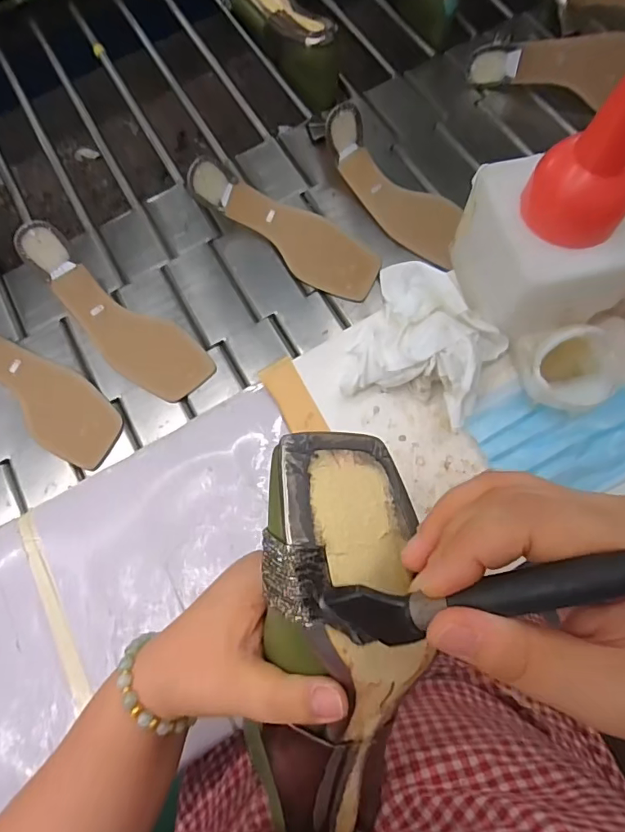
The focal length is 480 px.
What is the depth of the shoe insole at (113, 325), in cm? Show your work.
Opposite edges: (13, 238), (200, 386)
Physical span ≈ 25.7 cm
Apparent span = √((200 − 13)² + (386 − 238)²) = 238 px
Distance from the camera = focal length × physical span ÷ apparent span = 480 × 25.7 ÷ 238 = 51.8 cm
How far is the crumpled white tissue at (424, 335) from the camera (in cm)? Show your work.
Opposite edges: (408, 262), (355, 395)
Physical span ≈ 12.8 cm
Apparent span = √((408 − 355)² + (395 − 262)²) = 143 px
Distance from the camera = focal length × physical span ÷ apparent span = 480 × 12.8 ÷ 143 = 43.0 cm
